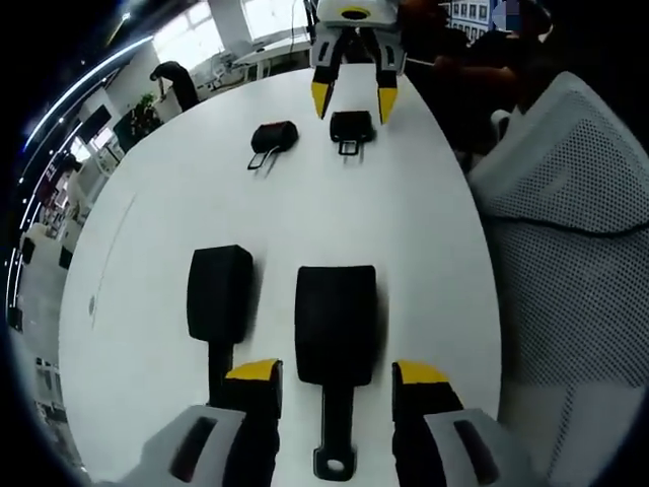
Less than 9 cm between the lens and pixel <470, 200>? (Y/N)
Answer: N.
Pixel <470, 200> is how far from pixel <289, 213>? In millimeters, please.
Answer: 175 mm.
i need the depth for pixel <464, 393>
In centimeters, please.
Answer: 11.1 cm.
